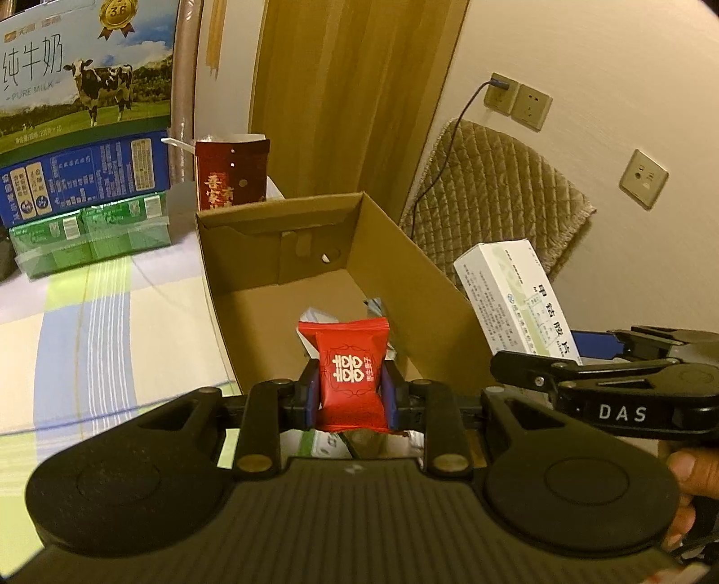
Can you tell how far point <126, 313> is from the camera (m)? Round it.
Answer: 0.36 m.
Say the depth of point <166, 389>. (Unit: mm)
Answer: 307 mm.
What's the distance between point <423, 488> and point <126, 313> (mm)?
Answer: 431 mm.
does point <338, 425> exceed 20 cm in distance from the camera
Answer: No.
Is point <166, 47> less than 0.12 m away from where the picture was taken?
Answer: No.
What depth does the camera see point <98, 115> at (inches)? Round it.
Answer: 11 in.
